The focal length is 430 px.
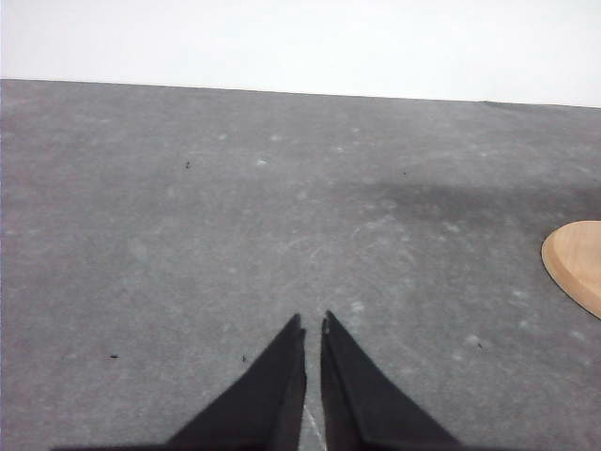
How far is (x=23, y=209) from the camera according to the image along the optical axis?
35.8cm

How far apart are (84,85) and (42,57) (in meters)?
0.070

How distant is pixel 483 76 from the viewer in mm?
722

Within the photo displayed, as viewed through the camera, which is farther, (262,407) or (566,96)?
(566,96)

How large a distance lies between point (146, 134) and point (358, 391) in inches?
19.83

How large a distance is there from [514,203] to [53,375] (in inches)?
16.44

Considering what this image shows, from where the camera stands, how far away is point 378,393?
7.0cm

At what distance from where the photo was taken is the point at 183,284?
29.8 centimetres

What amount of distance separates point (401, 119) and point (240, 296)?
0.436 m

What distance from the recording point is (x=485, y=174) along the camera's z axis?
1.625ft

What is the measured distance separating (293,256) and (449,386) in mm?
147

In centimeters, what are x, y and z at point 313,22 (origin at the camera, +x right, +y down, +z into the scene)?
(0.1, -30.5, 64.3)

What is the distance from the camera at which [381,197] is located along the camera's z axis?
1.405ft

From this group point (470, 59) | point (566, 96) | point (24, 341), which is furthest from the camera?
point (566, 96)

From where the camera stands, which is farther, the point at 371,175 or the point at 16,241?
the point at 371,175

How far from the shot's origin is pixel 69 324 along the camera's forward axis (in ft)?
0.852

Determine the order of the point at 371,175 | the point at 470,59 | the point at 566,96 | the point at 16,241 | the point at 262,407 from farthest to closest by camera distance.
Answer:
the point at 566,96, the point at 470,59, the point at 371,175, the point at 16,241, the point at 262,407

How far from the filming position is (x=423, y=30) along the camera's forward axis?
2.190 ft

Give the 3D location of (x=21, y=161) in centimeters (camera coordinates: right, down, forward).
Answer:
(-29.3, -6.4, 43.1)

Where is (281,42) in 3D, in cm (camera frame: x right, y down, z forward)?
(-4.8, -27.9, 65.5)

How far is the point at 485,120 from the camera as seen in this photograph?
659mm

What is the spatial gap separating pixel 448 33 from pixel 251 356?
621 mm
